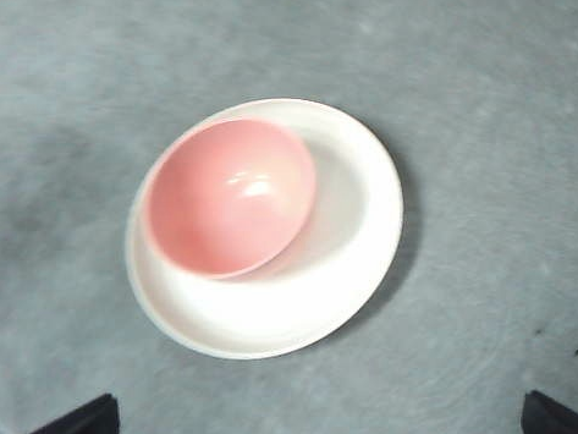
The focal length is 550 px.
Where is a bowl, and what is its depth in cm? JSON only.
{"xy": [230, 188], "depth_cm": 40.8}
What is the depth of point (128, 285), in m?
0.418
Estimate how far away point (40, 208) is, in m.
0.460
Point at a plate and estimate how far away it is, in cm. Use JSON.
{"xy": [270, 311], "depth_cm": 37.8}
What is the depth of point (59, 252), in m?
0.442
